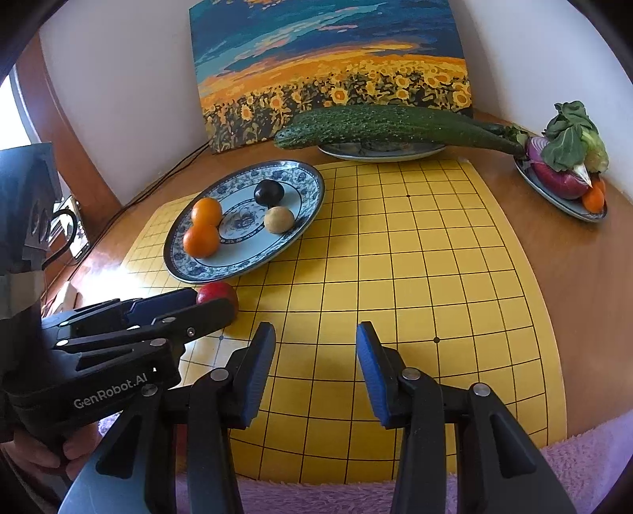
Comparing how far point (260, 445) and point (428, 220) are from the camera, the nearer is point (260, 445).
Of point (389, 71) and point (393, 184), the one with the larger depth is point (389, 71).
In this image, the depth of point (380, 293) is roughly 15.2 cm.
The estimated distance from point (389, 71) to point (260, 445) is 45.9 cm.
